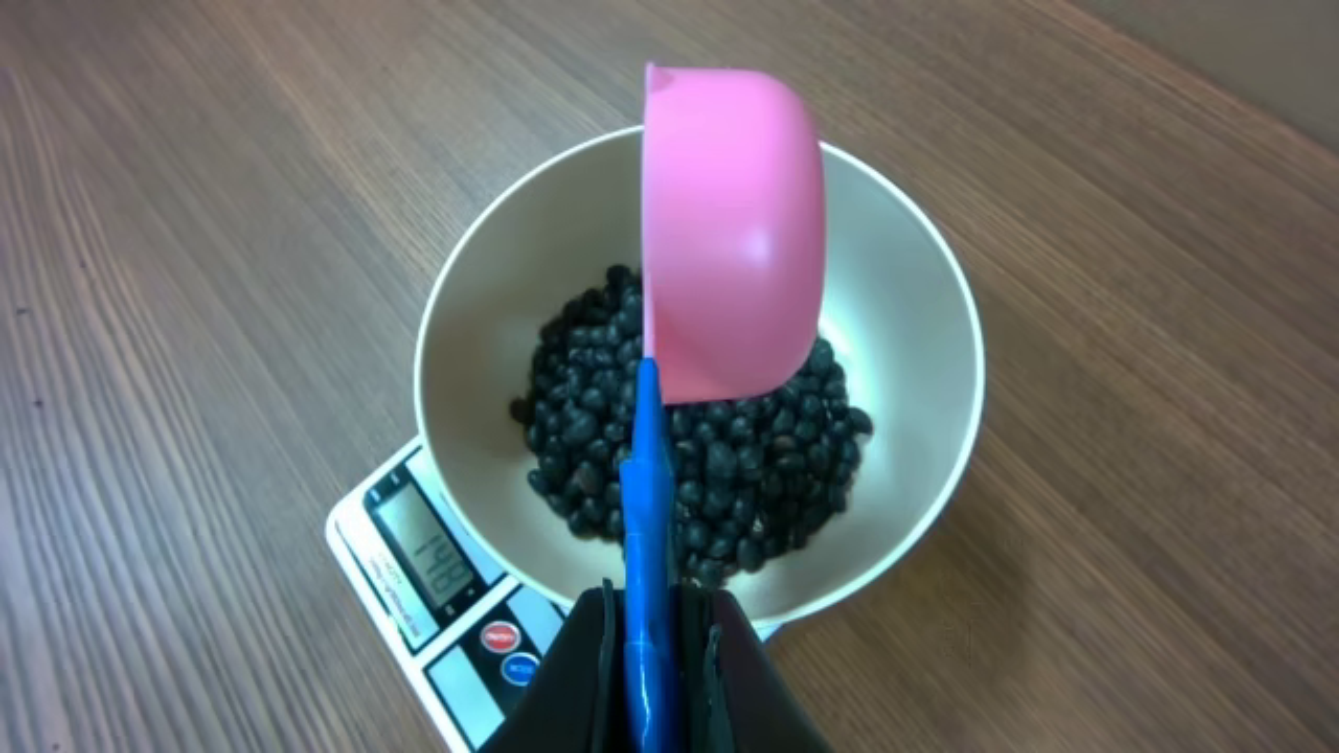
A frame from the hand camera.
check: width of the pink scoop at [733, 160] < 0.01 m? no
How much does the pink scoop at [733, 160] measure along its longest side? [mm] 65 mm
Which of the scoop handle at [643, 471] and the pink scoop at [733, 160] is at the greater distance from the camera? the pink scoop
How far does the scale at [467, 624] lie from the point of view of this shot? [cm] 25.6 cm
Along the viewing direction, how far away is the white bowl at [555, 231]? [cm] 24.8 cm
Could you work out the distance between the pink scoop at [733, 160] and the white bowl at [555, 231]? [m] 0.137 m
